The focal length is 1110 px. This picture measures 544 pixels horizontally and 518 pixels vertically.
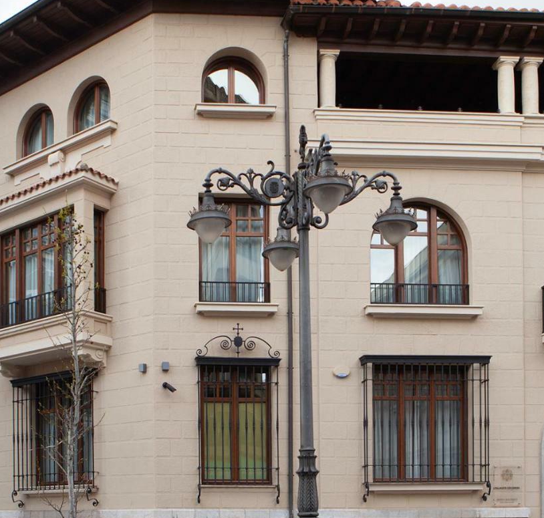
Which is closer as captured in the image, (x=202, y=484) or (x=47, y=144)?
(x=202, y=484)

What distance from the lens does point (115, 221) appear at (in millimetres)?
20302

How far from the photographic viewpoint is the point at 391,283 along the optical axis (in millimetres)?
20091

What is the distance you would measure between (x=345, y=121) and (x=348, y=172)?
911mm

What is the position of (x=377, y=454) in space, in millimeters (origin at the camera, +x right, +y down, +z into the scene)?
(1839, 3421, 19400)

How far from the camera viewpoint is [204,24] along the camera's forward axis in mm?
20248

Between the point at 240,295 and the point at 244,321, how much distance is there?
0.55 meters

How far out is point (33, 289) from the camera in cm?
2149

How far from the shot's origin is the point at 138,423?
19207mm

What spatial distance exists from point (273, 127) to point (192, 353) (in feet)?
14.2

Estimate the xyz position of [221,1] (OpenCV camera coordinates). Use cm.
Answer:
(-92, -472, 2024)

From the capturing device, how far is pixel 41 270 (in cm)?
2072

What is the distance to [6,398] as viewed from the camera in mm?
22139

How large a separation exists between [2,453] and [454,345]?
923 centimetres

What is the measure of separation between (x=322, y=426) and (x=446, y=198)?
4.69m

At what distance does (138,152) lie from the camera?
2010 cm

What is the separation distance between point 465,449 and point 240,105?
7308 millimetres

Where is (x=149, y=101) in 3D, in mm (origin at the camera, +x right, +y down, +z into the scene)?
(-2205, -2836, 19921)

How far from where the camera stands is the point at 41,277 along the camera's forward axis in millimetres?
20754
